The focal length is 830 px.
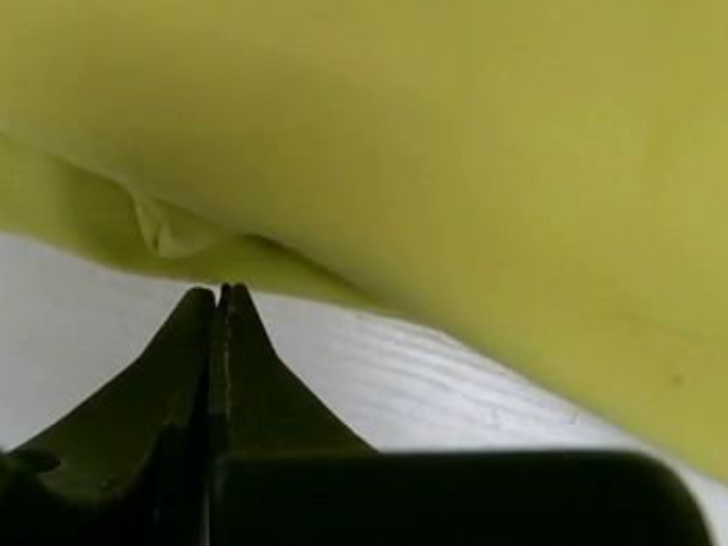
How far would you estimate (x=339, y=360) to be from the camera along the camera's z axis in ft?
0.634

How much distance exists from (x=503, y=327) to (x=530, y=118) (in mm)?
43

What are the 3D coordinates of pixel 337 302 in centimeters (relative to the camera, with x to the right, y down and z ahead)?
(-0.6, 0.6, 18.6)

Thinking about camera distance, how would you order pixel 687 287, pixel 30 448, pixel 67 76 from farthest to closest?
pixel 687 287, pixel 67 76, pixel 30 448

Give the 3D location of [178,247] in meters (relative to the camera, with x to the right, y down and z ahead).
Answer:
(-0.039, -0.005, 0.172)

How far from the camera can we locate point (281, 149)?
163mm

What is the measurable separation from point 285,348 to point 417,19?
79 millimetres

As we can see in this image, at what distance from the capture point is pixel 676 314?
18.3 cm

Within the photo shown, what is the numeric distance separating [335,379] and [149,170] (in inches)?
2.63

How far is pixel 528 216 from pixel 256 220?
0.180 ft

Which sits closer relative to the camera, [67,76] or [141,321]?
[67,76]

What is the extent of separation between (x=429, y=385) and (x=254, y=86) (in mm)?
80

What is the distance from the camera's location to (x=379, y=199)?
168 millimetres

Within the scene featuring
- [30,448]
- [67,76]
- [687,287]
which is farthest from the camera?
[687,287]

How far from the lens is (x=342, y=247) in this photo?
0.558 ft

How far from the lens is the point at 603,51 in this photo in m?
0.169

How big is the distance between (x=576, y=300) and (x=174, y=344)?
0.097 m

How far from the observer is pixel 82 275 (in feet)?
0.605

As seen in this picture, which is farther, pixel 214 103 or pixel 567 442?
pixel 567 442

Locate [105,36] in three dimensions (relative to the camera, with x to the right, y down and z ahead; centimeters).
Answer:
(-5.1, -4.6, 15.4)

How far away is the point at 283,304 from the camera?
0.618ft

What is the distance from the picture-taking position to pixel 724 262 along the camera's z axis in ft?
0.597
